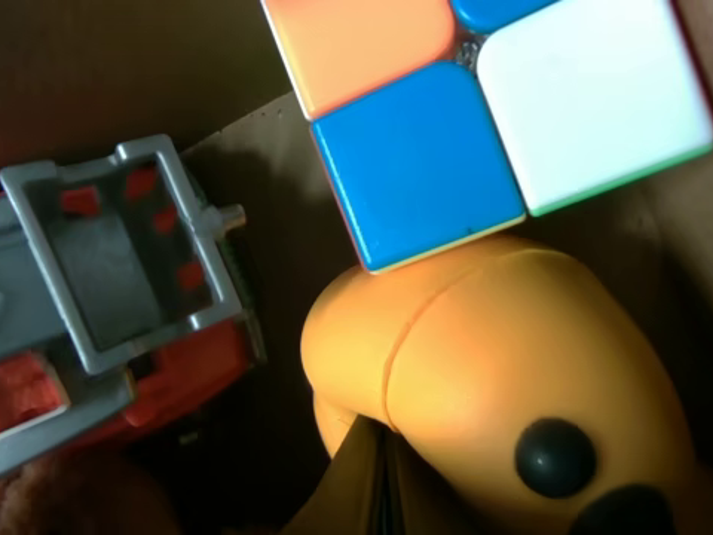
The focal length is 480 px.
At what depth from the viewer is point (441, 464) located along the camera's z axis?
7.1 centimetres

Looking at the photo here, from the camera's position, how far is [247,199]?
131 millimetres

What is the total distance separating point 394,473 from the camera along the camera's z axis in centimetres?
6.9

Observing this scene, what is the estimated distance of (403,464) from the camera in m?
0.071

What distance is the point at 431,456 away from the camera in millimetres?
72

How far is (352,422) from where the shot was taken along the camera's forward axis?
90 mm

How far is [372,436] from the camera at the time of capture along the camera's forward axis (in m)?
0.081

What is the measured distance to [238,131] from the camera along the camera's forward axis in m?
0.130
